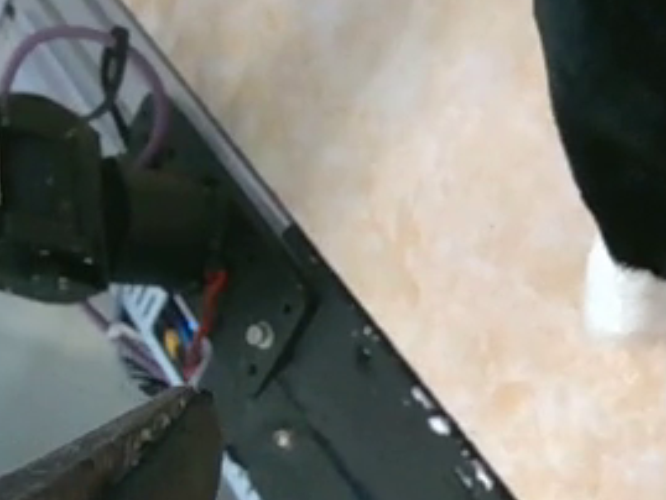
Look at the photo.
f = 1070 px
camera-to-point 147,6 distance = 697 mm
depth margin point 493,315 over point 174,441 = 325 mm
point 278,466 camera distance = 555 mm
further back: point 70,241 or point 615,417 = Point 70,241
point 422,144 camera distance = 504 mm
